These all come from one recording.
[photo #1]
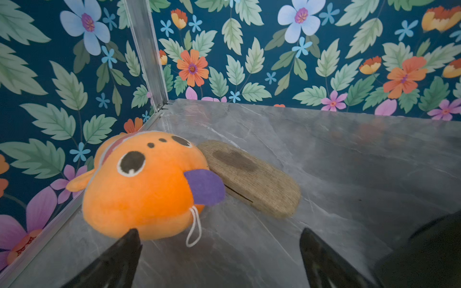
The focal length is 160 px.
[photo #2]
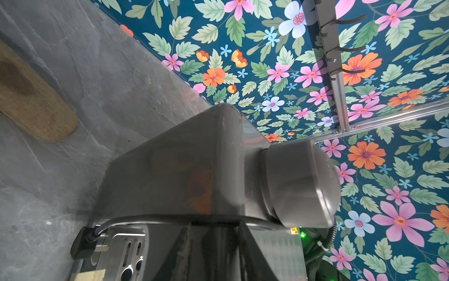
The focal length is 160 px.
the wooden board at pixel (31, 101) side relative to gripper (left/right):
left
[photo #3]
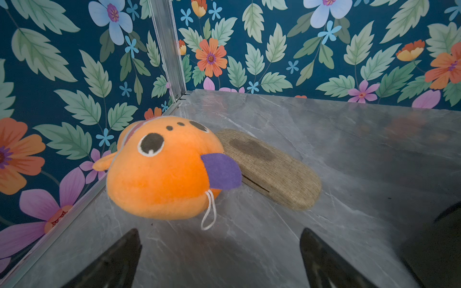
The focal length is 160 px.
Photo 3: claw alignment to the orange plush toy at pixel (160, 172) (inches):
2 to the left; 0 up
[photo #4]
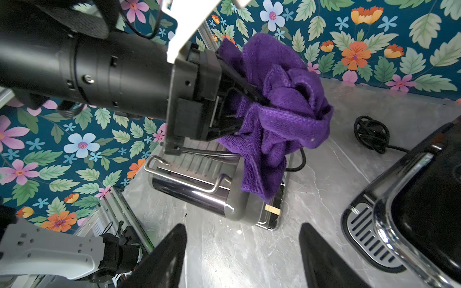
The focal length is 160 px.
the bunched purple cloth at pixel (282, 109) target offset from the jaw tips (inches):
1 to the right; 2 up; 3 forward
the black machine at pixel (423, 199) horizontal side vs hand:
right
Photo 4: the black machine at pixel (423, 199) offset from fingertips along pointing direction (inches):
2
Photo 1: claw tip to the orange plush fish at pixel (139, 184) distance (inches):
3
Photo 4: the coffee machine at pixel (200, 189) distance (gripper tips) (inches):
5
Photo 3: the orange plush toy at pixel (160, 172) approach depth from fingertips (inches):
2
